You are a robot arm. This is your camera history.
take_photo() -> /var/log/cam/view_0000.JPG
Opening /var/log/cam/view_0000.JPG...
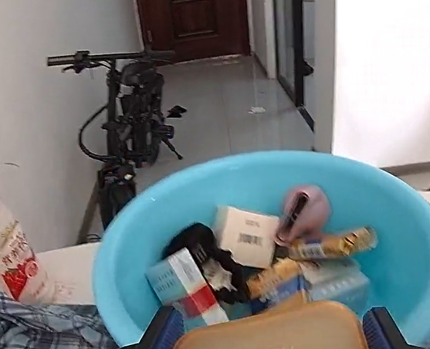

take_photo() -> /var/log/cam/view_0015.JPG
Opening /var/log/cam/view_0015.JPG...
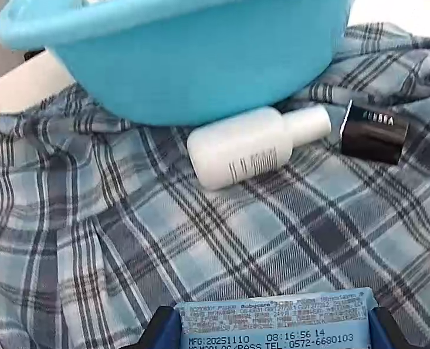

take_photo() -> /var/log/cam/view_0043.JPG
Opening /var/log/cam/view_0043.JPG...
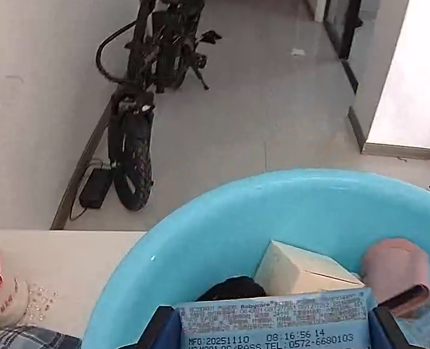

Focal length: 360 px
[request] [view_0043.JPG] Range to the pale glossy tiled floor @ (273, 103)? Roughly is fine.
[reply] 1.85m
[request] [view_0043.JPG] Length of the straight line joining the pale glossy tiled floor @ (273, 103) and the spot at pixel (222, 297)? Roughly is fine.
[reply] 1.72m
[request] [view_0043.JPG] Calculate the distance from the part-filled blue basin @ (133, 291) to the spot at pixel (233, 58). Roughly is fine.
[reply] 2.22m
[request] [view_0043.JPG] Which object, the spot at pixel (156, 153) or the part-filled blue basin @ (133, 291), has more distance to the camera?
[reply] the spot at pixel (156, 153)
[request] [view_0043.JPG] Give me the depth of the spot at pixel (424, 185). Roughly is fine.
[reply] 1.40m
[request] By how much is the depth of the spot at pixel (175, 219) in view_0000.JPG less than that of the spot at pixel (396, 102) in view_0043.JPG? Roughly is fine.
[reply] 0.98m
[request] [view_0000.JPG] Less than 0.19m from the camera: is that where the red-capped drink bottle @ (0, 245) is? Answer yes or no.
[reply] no
